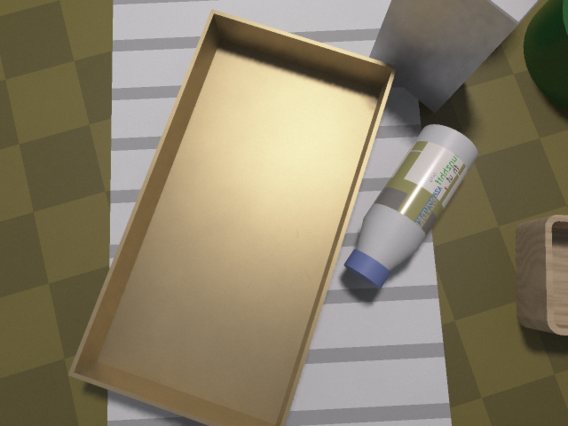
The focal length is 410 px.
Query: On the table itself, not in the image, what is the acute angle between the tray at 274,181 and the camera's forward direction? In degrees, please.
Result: 18°
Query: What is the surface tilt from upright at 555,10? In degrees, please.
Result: 0°
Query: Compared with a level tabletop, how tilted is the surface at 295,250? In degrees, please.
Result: 0°
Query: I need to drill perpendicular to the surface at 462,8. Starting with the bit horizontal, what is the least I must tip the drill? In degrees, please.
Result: 0°
